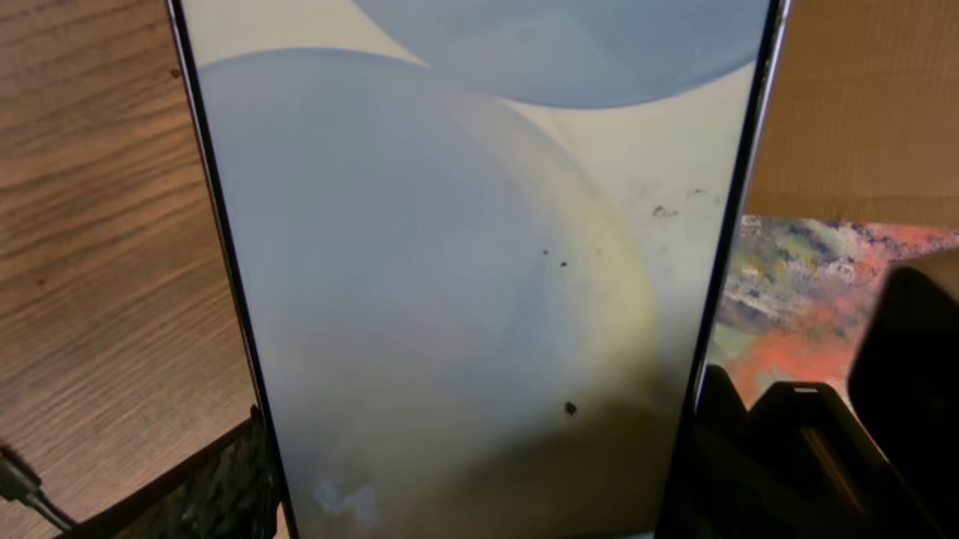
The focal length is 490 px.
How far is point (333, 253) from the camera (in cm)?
7.2
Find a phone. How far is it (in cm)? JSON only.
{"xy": [477, 154], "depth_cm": 6.7}
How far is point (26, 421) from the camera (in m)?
0.198
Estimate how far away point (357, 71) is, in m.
0.063
